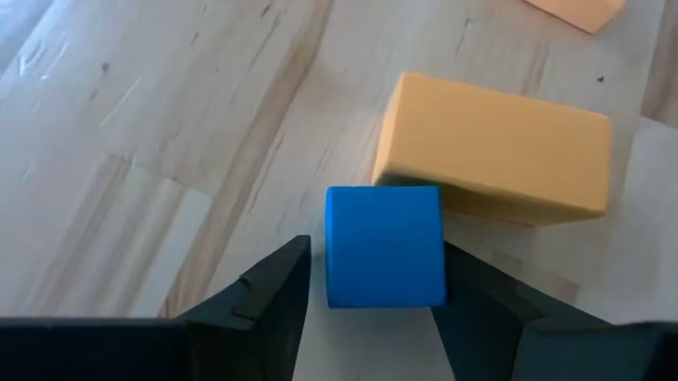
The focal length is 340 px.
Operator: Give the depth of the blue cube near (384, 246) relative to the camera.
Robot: 8.5 centimeters
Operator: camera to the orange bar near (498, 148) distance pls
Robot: 9.1 centimeters
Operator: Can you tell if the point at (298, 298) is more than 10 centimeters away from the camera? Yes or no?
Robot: no
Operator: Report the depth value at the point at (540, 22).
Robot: 13.4 centimeters
